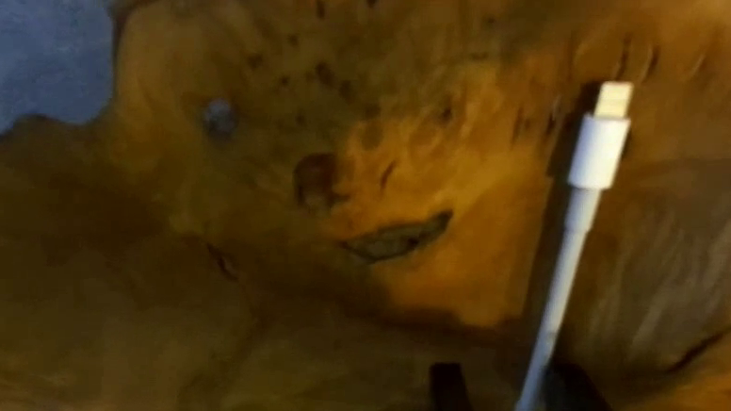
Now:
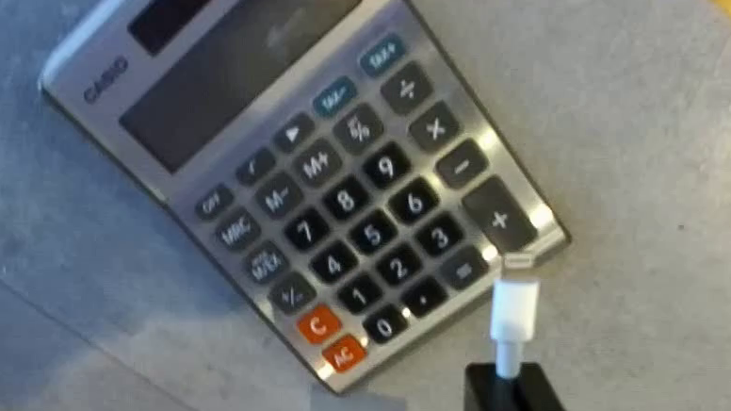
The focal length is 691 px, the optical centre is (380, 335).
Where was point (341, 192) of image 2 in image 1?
out of view
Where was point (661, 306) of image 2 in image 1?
out of view
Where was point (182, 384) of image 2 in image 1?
out of view
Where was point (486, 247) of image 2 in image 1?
out of view
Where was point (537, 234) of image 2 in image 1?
out of view
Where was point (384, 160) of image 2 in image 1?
out of view
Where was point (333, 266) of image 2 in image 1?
out of view
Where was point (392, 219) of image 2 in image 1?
out of view
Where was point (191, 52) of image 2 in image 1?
out of view
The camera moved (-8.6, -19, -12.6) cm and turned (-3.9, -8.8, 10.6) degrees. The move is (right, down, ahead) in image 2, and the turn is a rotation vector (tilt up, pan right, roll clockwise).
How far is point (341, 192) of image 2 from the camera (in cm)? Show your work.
Match in image 1: out of view, so can't triangulate
Estimated depth ≈ 23.2 cm
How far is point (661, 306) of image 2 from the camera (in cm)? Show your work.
Match in image 1: out of view, so can't triangulate
Estimated depth ≈ 24.2 cm
